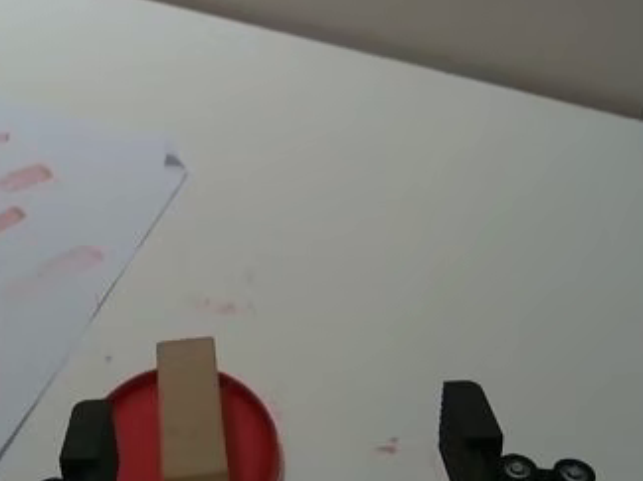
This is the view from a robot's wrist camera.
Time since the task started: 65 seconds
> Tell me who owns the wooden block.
Can't tell from the photo.
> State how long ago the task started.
The task started 65 seconds ago.
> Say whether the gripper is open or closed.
The gripper is open, with its fingers wide apart.
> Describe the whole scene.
A pale tabletop holds a white sheet with reddish marks on the left and a round red object with a wooden block at the bottom. Two black gripper fingers reach in from the bottom edge, and a few faint reddish smudges are on the table.
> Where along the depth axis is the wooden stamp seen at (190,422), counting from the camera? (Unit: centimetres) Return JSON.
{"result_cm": 22.5}
